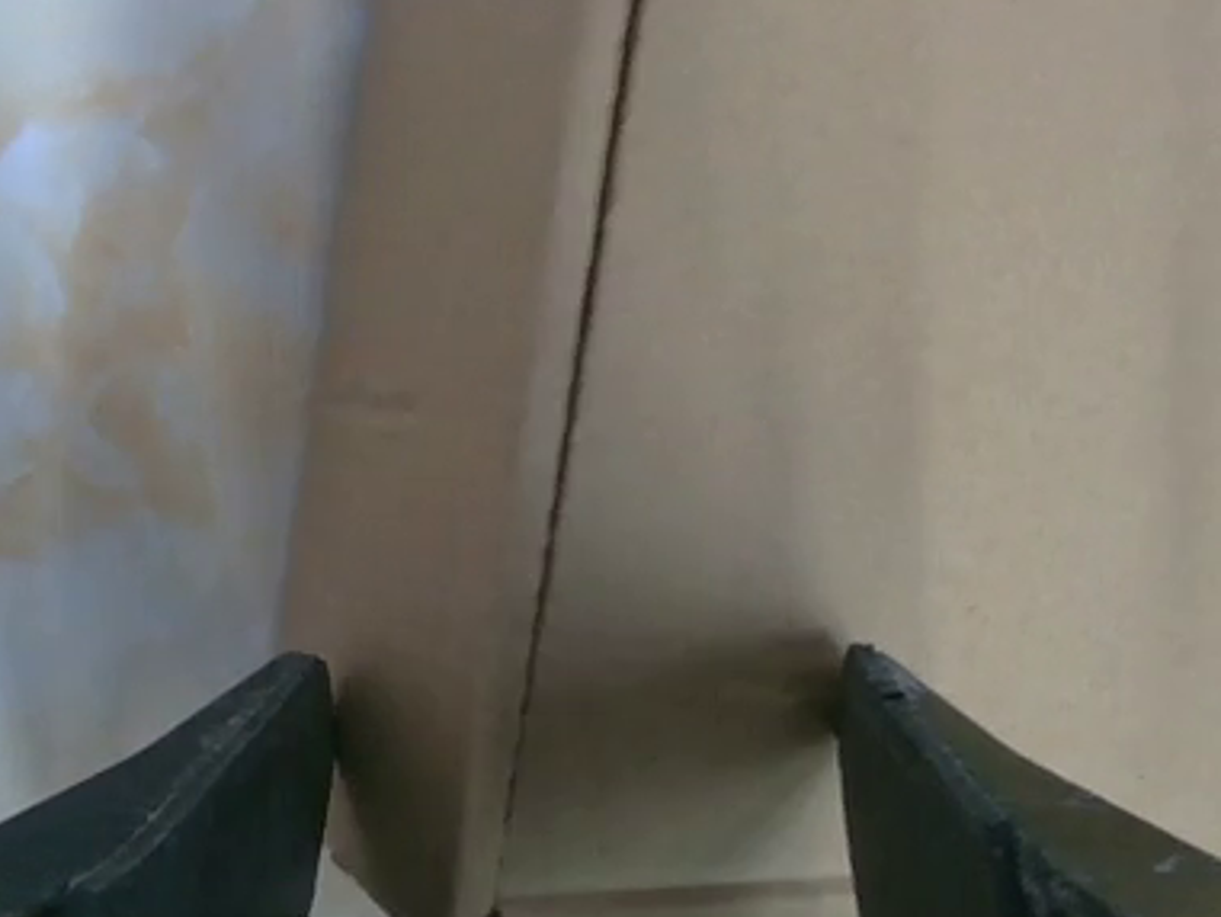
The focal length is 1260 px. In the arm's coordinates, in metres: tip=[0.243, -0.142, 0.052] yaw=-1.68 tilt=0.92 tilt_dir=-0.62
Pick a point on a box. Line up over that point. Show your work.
Box: at (972, 216)
Spot straight below the gripper: (578, 685)
Offset right in the image ≈ 0.052 m
Offset up in the image ≈ 0.056 m
Image right, in the arm's axes = (cos(yaw), sin(yaw)) = (cos(-1.68), sin(-1.68)) = (-0.109, -0.994)
Image up, in the arm's axes = (-sin(yaw), cos(yaw)) = (0.994, -0.109)
Move = offset right × image right + offset up × image up = 0.052 × (-0.109, -0.994) + 0.056 × (0.994, -0.109) = (0.050, -0.058) m
Goal = tip + move = (0.243, -0.142) + (0.050, -0.058) = (0.293, -0.200) m
Length of the move = √(0.050² + (-0.058)²) = 0.077 m
Lined up to begin with (within 0.02 m)? 0.077 ≥ 0.02, so no
